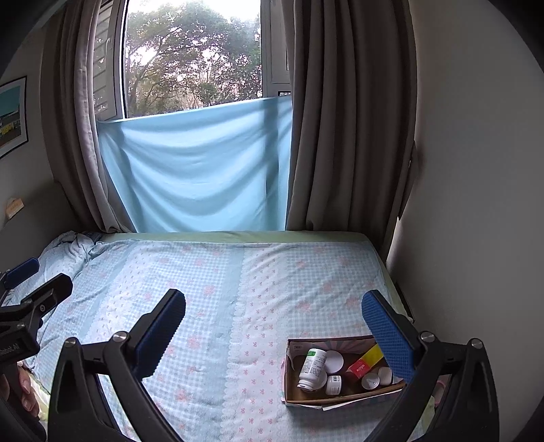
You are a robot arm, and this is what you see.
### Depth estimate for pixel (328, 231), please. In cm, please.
Approximately 101.8 cm

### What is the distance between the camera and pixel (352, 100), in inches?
Approximately 26.2 in

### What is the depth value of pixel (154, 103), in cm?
Approximately 86.9 cm

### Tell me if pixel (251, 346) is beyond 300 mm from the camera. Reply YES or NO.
YES

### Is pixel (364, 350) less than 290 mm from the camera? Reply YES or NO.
NO

